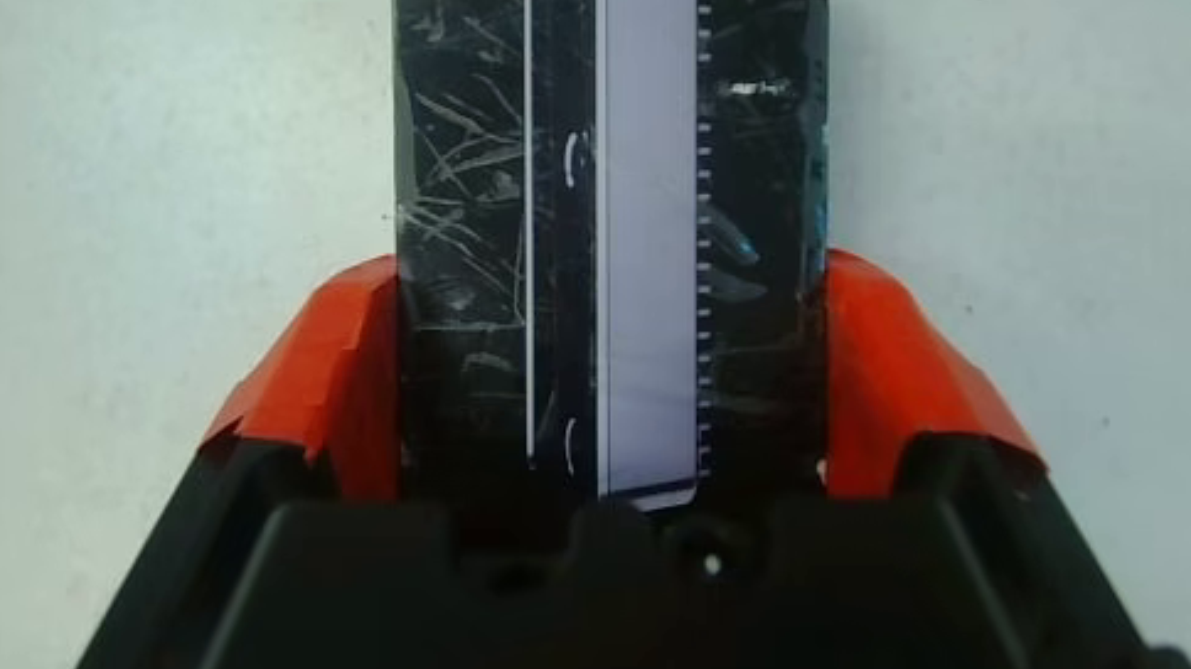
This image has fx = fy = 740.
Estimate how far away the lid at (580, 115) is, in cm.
10.5
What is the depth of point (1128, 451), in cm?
13.4
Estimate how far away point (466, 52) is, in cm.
10.4
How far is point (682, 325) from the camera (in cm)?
10.3
